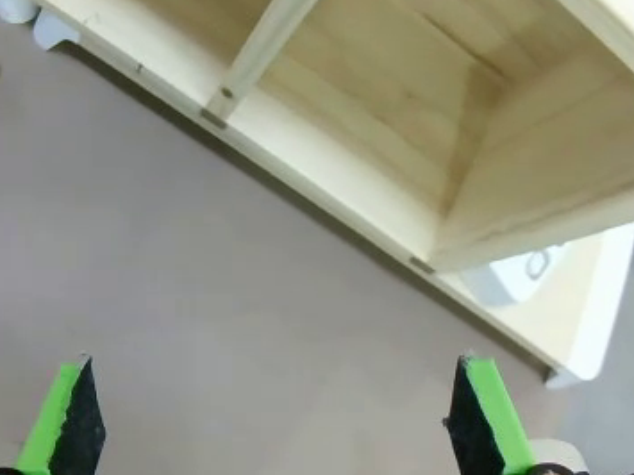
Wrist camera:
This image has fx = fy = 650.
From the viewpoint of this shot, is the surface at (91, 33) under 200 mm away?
Nope.
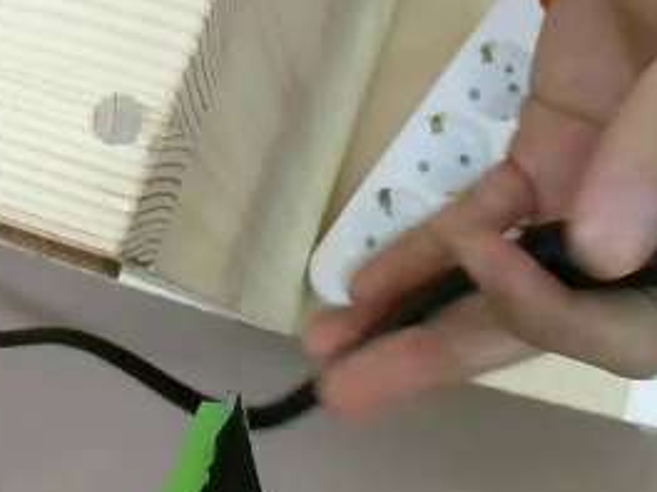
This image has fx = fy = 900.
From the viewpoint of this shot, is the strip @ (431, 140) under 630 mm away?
Yep.
